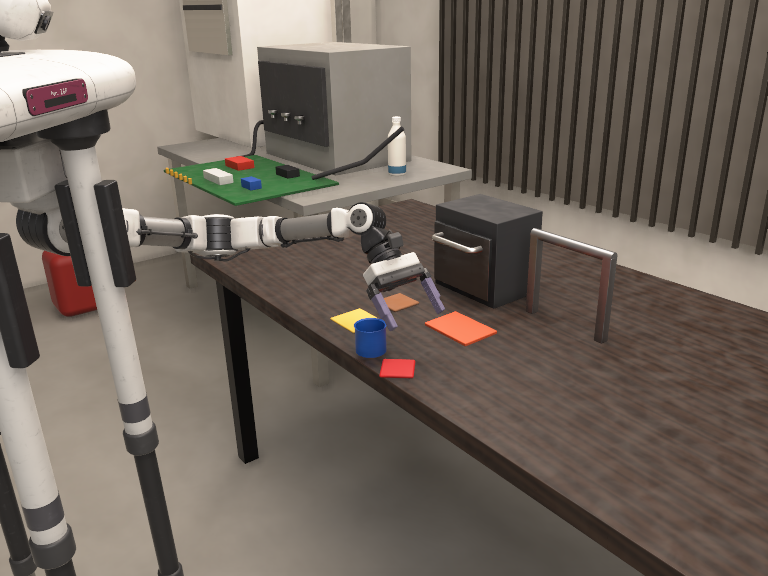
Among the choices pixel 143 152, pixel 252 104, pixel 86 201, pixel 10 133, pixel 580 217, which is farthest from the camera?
pixel 143 152

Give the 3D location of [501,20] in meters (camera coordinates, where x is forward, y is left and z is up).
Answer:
(3.822, -0.657, 1.496)

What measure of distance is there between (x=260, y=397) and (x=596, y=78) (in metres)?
2.202

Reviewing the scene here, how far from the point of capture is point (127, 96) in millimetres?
1052

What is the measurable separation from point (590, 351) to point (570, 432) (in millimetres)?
318

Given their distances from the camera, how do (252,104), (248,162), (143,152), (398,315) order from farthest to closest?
(143,152), (252,104), (248,162), (398,315)

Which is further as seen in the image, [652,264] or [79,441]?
[652,264]

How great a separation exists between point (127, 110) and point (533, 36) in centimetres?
233.6

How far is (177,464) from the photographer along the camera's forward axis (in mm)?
2403

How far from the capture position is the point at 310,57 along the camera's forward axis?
2.843 metres

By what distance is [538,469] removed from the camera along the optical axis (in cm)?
111.2

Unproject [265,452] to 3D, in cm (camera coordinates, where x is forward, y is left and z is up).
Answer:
(245.5, 42.6, -59.1)

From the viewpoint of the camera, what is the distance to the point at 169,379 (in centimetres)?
294.8

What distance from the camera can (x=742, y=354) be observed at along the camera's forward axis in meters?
1.448

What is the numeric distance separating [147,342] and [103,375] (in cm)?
32.2

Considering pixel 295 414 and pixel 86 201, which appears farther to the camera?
pixel 295 414

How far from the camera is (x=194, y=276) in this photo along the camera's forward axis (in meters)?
3.873

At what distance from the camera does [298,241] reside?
1476 mm

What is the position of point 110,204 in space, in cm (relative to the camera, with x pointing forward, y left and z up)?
(105.0, 42.0, 12.8)

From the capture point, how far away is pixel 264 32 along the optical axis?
3.374 m

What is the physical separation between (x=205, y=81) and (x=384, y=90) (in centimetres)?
131.6

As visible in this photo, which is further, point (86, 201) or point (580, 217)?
point (580, 217)

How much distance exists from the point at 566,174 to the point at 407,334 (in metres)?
2.349
